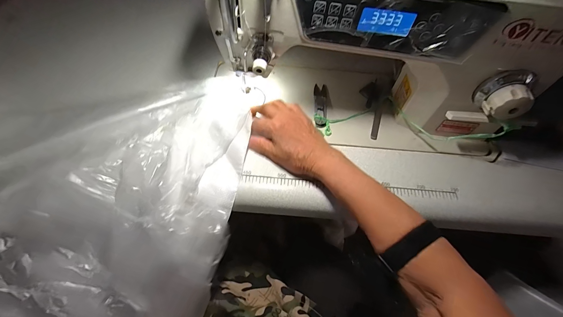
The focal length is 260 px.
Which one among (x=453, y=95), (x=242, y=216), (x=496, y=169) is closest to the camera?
(x=453, y=95)

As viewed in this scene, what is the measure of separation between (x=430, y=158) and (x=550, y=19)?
0.197 m

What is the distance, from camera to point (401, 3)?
0.261 meters

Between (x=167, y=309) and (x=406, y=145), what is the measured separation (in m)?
0.409

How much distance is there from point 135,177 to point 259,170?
0.157m

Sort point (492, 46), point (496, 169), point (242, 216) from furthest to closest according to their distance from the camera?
point (242, 216) > point (496, 169) > point (492, 46)

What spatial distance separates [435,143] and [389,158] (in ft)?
0.269

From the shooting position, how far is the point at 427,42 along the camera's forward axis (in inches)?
11.33

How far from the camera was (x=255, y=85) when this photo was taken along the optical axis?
45.8 cm

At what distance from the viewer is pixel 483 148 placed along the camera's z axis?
1.343ft

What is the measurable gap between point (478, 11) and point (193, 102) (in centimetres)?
35.9

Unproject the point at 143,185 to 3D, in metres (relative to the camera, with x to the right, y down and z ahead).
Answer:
(-0.170, 0.033, 0.321)

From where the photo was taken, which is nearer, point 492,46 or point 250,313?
point 492,46

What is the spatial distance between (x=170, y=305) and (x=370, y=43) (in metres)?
0.402

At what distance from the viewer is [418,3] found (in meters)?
0.261

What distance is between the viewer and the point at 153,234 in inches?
11.71

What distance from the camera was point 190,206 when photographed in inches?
13.14

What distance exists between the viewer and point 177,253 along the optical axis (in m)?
0.316

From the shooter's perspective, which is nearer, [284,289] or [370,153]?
[370,153]

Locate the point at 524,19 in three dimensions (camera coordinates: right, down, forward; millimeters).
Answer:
(245, -140, 263)

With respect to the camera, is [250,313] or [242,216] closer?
[250,313]

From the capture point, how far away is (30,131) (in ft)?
1.246

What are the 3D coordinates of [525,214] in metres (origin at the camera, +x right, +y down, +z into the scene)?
(0.337, 0.077, 0.361)
